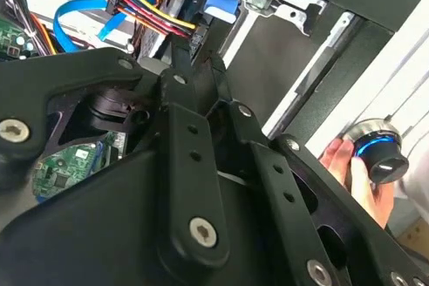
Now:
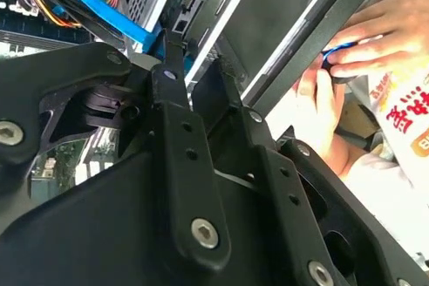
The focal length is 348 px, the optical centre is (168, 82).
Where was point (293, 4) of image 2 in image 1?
[289, 79]
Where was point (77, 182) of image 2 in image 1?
hidden
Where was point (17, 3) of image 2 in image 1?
hidden
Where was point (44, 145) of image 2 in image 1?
on the gripper
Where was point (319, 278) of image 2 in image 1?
on the gripper
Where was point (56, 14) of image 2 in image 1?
hidden
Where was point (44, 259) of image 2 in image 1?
on the gripper
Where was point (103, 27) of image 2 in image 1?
hidden
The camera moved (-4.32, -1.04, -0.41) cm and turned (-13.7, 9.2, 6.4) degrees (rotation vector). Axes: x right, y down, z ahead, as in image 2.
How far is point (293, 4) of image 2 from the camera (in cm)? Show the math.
Match in image 1: (289, 79)
Lens distortion: small
Corrected for the turn = (289, 79) rotated by (13.7, -9.2, -6.4) degrees = (226, -15)
Shift in x = 226 - 293 = -67 px
Pixels from centre = 226 - 168 = 58 px
Depth = (focal length · move right - pixels from centre · move ahead) / shift = (348 · (-4.32) - 58 · (-0.41)) / (-67) = (-1503.36 - (-23.78)) / (-67) = -1479.58 / (-67) = 22.1 cm
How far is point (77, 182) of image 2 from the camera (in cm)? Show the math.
Match in image 1: hidden, so can't triangulate
Depth ≈ 45.2 cm
